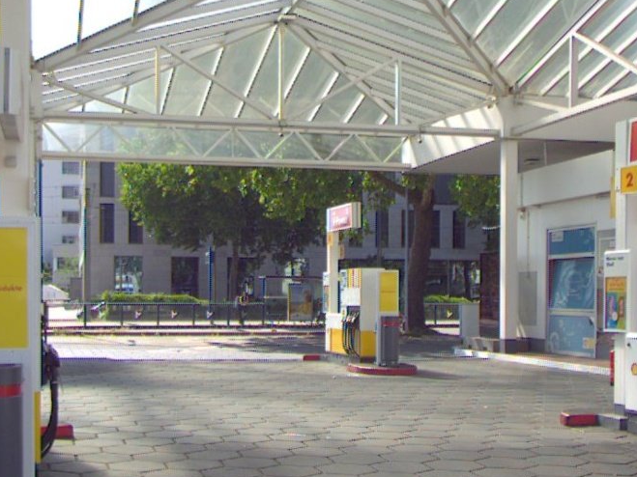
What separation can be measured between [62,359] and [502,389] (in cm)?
878

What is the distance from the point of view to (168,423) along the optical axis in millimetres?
9831

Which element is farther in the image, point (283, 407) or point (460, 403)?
point (460, 403)

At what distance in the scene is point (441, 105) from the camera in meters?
22.3

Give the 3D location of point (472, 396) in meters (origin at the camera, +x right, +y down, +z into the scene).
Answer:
(2.02, 2.02, 12.73)

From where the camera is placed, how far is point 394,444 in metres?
8.96

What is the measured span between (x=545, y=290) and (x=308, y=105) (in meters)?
8.02

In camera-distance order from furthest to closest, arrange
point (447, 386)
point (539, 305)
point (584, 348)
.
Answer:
1. point (539, 305)
2. point (584, 348)
3. point (447, 386)

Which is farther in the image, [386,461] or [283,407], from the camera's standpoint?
[283,407]

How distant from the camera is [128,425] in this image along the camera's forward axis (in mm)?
9579

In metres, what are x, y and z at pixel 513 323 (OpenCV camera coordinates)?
(4.76, 2.05, 23.77)

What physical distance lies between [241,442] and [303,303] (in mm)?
40487

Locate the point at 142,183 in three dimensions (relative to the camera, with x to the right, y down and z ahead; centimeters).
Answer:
(-1276, -379, 6812)

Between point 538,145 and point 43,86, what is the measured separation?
11.9 m

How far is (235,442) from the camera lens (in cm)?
874

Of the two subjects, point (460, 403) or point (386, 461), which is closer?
point (386, 461)

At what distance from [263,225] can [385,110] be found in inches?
1727

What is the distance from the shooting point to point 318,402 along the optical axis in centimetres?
1177

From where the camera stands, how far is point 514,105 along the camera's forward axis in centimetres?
2266

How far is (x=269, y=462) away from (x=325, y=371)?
7854 millimetres

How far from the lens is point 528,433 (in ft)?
31.4

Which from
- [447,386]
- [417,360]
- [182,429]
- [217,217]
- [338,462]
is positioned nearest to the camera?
[338,462]

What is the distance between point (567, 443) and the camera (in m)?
8.91
